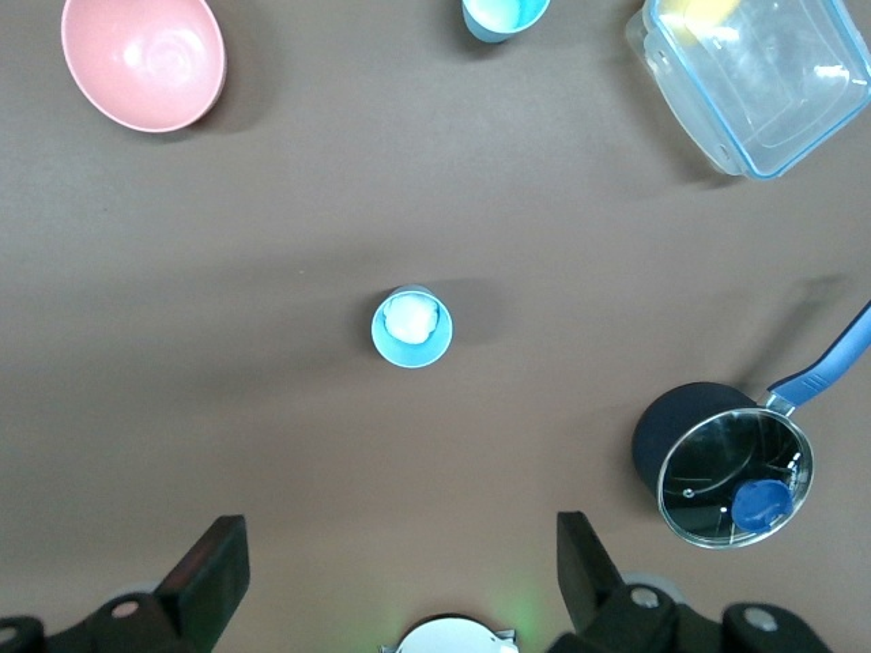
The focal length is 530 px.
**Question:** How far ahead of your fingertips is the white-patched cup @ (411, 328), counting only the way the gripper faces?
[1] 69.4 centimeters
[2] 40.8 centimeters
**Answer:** 2

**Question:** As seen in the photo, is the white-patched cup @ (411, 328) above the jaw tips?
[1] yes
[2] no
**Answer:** 1

